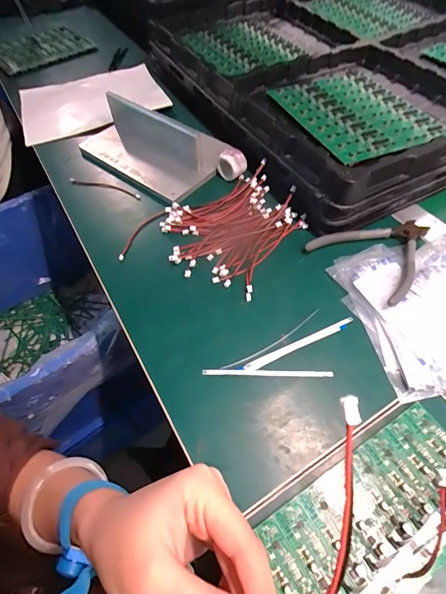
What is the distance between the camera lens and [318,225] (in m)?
0.386

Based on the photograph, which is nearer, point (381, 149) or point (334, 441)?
point (334, 441)

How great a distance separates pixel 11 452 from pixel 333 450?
0.274 m

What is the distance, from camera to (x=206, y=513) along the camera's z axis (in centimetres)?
15.2

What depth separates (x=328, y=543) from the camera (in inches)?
9.05

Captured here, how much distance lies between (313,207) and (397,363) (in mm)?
189

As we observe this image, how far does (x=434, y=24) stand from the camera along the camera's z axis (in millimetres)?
560

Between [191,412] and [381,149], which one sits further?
[381,149]

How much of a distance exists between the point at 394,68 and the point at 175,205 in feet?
1.363

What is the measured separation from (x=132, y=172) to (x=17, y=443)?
34.2 centimetres

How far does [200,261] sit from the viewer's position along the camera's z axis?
370 mm

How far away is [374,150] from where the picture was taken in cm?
38.1

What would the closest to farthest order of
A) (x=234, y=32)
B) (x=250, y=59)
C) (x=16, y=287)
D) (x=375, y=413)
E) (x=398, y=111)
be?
1. (x=375, y=413)
2. (x=398, y=111)
3. (x=250, y=59)
4. (x=234, y=32)
5. (x=16, y=287)

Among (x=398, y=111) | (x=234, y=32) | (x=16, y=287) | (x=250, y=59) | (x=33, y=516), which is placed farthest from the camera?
(x=16, y=287)

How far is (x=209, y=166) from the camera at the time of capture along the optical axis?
17.87 inches

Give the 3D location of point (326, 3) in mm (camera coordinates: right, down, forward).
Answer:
(202, -574, 635)

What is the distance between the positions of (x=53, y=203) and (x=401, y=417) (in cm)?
73.1

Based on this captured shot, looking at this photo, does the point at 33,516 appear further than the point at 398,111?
No

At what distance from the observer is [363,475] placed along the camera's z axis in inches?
9.91

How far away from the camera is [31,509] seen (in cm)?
24.3

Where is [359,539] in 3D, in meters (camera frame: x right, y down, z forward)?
(0.097, 0.171, 0.230)

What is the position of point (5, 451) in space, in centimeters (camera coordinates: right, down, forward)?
(-18.7, 13.3, 27.9)

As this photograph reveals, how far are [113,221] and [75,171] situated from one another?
0.123 m
